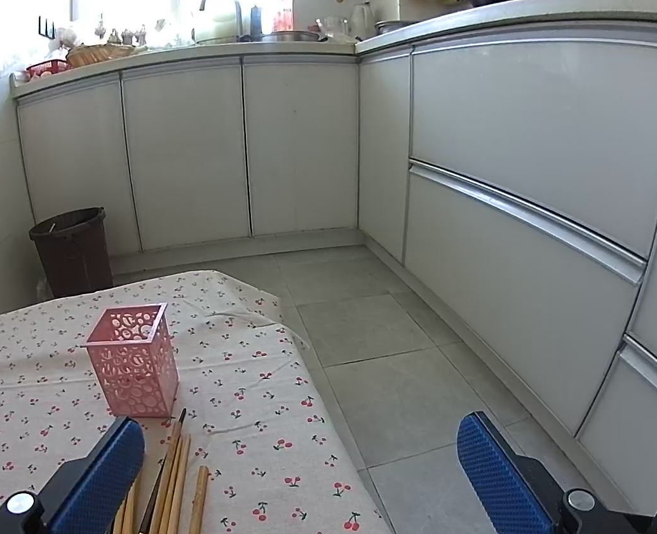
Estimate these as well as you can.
the point at (431, 484) observed depth (centimeters): 55.8
depth of the point at (328, 182) (centimeters): 138.8
direct distance the point at (420, 63)–the point at (310, 261) (centimeters): 78.5
nearest to cam (the point at (420, 63)|the point at (453, 23)): point at (453, 23)
the point at (386, 93) vs the point at (310, 261) nearer: point at (386, 93)
